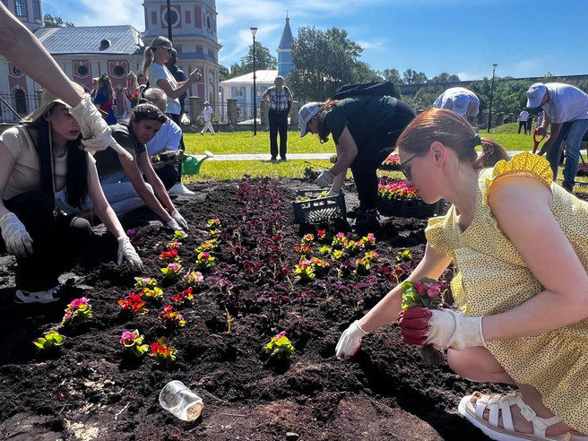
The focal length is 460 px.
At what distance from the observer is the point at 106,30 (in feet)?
147

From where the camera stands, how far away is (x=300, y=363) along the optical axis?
2.24 metres

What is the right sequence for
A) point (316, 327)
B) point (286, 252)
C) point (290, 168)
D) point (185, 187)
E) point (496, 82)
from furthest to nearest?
point (496, 82) → point (290, 168) → point (185, 187) → point (286, 252) → point (316, 327)

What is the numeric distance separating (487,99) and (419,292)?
174 feet

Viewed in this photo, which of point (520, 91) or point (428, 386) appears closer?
point (428, 386)

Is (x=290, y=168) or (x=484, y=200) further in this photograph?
(x=290, y=168)

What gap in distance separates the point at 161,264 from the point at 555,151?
5.72 metres

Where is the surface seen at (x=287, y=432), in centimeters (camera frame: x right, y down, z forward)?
(-2, 80, 175)

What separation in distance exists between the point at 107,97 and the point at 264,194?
481 centimetres

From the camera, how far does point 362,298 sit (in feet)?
9.39

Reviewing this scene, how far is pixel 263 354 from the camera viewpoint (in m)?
2.32

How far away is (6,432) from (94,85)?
9220 mm

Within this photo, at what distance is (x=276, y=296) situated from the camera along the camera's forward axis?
2.85 metres

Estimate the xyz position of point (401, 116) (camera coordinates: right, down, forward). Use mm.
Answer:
(1076, -1039, 4601)

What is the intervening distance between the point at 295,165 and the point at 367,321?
7.68 metres

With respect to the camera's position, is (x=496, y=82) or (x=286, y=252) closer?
(x=286, y=252)

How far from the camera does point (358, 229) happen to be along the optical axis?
15.3 ft

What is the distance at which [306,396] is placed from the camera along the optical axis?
1975 millimetres

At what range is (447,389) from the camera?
210cm

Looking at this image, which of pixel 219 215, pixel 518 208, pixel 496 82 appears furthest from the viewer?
pixel 496 82

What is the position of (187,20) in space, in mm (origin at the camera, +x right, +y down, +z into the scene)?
(-10052, -18993, 44119)

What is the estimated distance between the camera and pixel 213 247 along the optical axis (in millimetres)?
3920

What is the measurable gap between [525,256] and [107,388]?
1809 mm
